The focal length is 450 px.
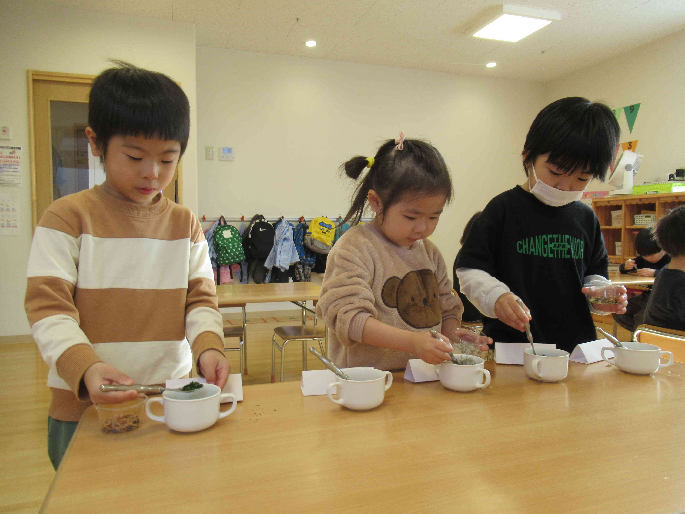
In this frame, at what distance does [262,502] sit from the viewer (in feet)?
1.65

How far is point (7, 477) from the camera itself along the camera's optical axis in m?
1.80

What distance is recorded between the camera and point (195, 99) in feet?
14.7

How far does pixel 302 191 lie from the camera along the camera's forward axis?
17.5 feet

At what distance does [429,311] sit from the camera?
46.3 inches

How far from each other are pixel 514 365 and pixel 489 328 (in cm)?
31

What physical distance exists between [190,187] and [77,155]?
965 mm

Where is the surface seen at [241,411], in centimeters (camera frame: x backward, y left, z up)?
(-77, 17, -26)

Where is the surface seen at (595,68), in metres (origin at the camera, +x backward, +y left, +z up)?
(-5.74, -3.19, 2.38)

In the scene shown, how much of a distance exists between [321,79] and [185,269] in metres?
4.86

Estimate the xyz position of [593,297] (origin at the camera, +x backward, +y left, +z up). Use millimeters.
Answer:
(-1156, -640, -103)

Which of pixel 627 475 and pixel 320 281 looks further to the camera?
pixel 320 281

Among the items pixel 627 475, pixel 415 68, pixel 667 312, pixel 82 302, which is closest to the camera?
pixel 627 475

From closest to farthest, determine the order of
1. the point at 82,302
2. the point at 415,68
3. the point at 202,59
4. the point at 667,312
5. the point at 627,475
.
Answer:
the point at 627,475 < the point at 82,302 < the point at 667,312 < the point at 202,59 < the point at 415,68

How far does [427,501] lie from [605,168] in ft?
3.36

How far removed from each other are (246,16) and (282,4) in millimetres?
433

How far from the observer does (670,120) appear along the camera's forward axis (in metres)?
4.83

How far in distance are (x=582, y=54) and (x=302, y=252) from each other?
4076 millimetres

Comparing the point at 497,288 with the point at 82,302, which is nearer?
the point at 82,302

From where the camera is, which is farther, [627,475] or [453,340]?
[453,340]

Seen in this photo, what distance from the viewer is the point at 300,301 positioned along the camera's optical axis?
9.73 feet

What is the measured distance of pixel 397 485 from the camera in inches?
21.3

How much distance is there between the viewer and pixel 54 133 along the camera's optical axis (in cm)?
395
